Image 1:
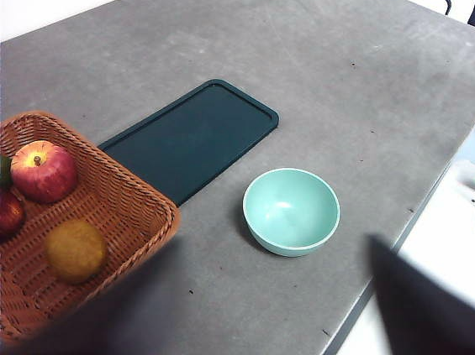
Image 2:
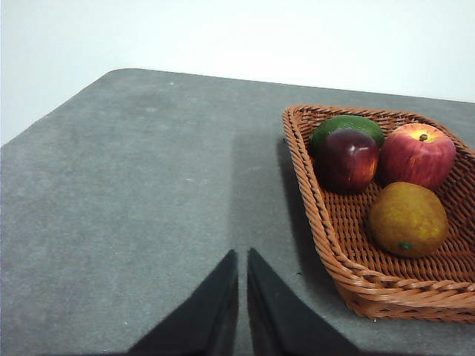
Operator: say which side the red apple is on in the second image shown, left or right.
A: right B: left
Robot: A: right
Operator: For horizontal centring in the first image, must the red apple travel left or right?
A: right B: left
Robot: A: right
